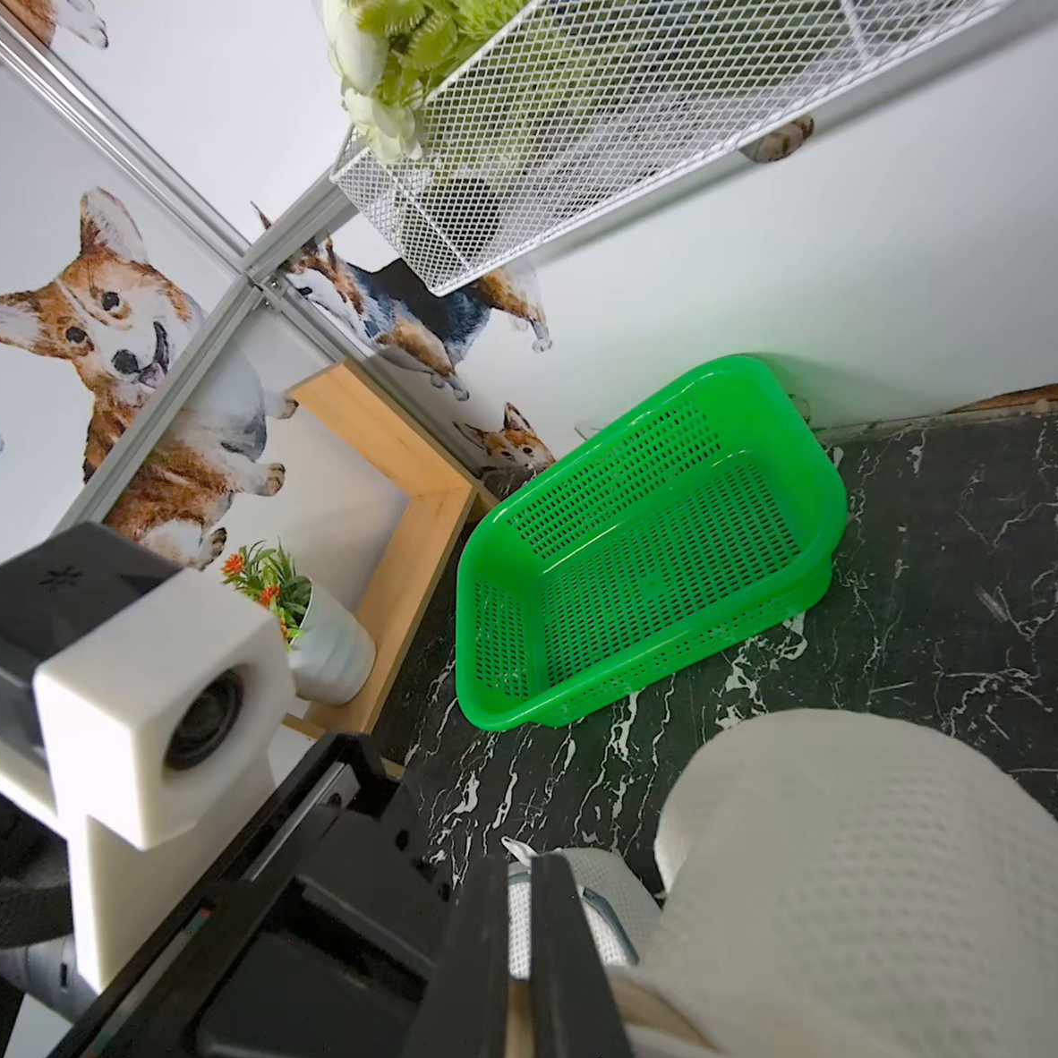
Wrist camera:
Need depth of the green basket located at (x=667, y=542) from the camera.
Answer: Around 64.3 centimetres.
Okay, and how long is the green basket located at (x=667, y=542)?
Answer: Around 38.0 centimetres.
